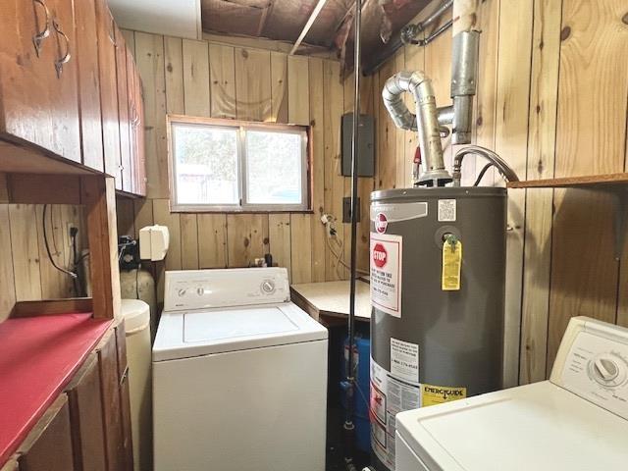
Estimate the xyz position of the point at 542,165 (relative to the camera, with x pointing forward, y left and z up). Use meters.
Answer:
(1.20, -0.83, 0.25)

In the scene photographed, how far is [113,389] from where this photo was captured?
3.70 feet

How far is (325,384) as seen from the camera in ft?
4.98

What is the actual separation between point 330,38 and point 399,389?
2218 millimetres

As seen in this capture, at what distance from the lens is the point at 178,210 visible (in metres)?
2.19

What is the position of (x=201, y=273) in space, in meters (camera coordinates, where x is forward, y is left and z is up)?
(1.97, 0.67, -0.23)

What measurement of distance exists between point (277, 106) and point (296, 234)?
0.92 meters

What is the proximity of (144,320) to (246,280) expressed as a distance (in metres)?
0.63

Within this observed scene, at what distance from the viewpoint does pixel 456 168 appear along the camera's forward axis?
132 centimetres

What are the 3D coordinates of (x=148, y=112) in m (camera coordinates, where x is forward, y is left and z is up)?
(2.09, 1.05, 0.78)

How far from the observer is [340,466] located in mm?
1720

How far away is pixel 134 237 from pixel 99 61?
1.23 m

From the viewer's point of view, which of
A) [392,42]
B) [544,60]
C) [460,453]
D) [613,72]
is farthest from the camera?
[392,42]

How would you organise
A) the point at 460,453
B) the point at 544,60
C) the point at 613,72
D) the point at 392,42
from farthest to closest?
1. the point at 392,42
2. the point at 544,60
3. the point at 613,72
4. the point at 460,453

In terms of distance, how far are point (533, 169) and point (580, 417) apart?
841 millimetres

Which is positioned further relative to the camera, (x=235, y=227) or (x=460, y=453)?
(x=235, y=227)

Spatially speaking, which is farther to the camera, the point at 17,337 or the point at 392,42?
the point at 392,42

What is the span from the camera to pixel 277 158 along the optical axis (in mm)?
2451

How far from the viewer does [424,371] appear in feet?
3.51

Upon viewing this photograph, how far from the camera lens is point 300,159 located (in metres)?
2.50

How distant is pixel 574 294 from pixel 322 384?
41.1 inches

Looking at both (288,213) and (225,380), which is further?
(288,213)

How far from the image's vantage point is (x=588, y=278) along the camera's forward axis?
1.04 m
